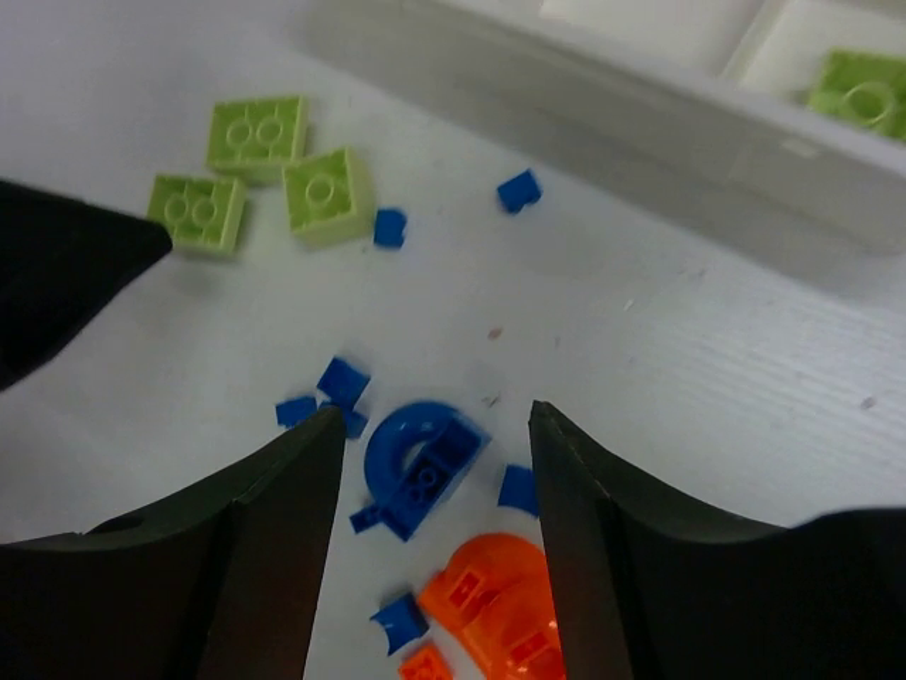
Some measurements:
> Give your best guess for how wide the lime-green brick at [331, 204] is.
The width across the lime-green brick at [331, 204] works out to 0.036m.
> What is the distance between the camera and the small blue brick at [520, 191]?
In this image, the depth of the small blue brick at [520, 191] is roughly 0.221m.
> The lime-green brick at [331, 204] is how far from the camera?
The depth at the lime-green brick at [331, 204] is 0.230m.
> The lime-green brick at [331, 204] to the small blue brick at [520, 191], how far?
The 3D distance between the lime-green brick at [331, 204] and the small blue brick at [520, 191] comes to 0.077m.
